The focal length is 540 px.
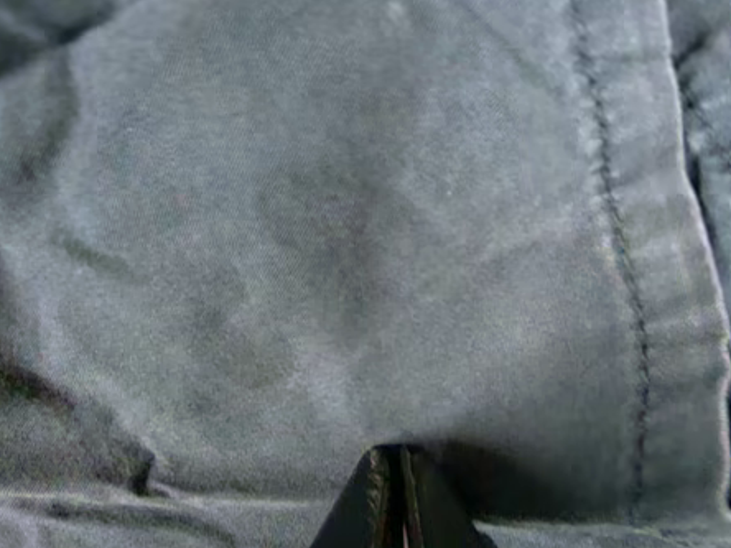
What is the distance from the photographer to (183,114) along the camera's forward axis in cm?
11.0

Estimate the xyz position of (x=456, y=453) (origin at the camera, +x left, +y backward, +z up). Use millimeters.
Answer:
(-17, -96, -33)

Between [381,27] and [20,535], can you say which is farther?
[20,535]

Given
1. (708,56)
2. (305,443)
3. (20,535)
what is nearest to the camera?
(708,56)

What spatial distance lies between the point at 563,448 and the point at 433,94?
6.7cm

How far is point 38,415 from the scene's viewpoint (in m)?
0.127

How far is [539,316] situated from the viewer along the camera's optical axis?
0.091 m

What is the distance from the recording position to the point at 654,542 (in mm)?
88

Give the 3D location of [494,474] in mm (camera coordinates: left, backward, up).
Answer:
(-23, -95, -36)

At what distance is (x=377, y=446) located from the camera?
9.3cm

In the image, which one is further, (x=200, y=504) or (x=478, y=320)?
(x=200, y=504)

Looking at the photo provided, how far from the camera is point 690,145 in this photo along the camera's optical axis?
85 millimetres

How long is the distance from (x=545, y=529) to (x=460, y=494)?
16mm

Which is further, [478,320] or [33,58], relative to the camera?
[33,58]

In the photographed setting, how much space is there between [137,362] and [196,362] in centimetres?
1.5

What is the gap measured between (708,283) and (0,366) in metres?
0.150

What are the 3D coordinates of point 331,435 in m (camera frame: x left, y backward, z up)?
(0.006, -0.104, -0.031)

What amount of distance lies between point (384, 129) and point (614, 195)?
4.2 cm

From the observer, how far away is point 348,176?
3.95 inches

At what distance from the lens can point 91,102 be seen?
0.116 m

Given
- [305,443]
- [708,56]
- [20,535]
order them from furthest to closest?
[20,535]
[305,443]
[708,56]

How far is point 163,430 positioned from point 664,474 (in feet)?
0.326

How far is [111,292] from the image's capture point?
120mm
